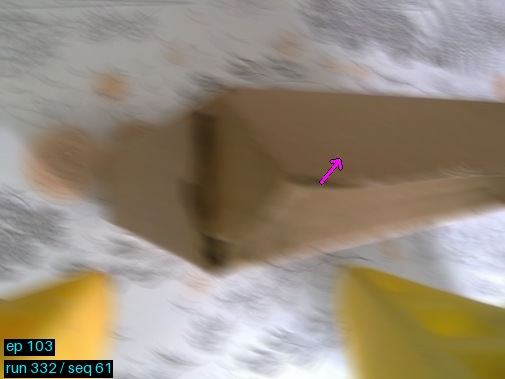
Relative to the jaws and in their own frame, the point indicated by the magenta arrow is 2.3 cm right, 3.7 cm up and 0.2 cm back.
